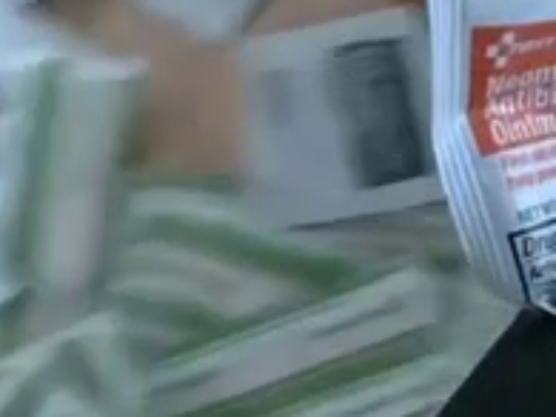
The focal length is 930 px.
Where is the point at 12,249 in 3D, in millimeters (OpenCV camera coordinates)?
(-59, 9, 233)

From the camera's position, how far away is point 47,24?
24.6 cm

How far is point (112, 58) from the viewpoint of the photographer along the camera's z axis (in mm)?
238

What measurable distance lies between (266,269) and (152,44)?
0.066 meters

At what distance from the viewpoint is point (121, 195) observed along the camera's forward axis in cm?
23.2

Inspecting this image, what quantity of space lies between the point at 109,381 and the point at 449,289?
0.262 ft

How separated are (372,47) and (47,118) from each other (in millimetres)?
79

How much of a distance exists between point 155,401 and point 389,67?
0.096 metres

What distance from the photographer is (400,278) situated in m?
0.217

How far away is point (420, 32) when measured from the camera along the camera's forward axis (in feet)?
0.756

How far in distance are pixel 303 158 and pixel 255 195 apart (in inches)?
0.58

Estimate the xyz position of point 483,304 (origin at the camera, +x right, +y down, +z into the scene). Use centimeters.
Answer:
(4.8, 2.2, 21.2)

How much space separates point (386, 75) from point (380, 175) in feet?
0.084

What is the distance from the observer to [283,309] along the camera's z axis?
0.725 ft

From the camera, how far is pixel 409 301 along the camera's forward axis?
21.5cm

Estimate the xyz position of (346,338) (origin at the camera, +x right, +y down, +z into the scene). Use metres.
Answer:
(0.016, 0.030, 0.216)

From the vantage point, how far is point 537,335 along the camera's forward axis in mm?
92

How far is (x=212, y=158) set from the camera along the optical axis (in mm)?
234
